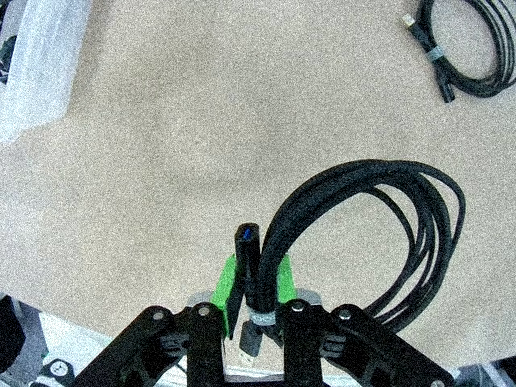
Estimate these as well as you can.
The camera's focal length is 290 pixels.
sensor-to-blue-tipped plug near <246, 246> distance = 130 millimetres.
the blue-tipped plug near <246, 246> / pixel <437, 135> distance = 266 millimetres.
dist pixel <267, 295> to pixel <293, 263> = 178 millimetres.
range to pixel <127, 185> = 286 millimetres.
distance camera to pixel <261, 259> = 131 millimetres.
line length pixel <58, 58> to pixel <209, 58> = 150 millimetres.
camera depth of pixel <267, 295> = 135 millimetres.
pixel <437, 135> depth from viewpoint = 275 millimetres.
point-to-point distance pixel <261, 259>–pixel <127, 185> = 211 millimetres.
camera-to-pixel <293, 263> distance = 309 millimetres.
